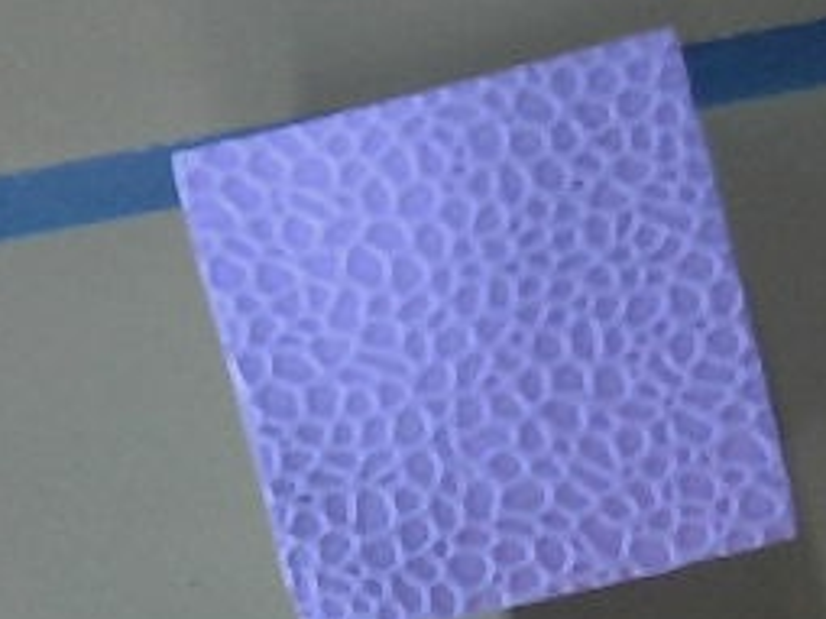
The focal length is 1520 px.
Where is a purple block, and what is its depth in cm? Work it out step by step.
Position in the image: (477, 306)
Edge pixels: (424, 94), (549, 593)
Apparent size = √((549 - 424)² + (593 - 94)²) = 514 px
Real size ≈ 5.7 cm
Depth = focal length · real size / apparent size = 1520 · 5.7 / 514 = 16.9 cm
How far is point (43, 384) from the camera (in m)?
0.23
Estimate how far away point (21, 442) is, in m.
0.23
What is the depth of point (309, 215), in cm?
16.7
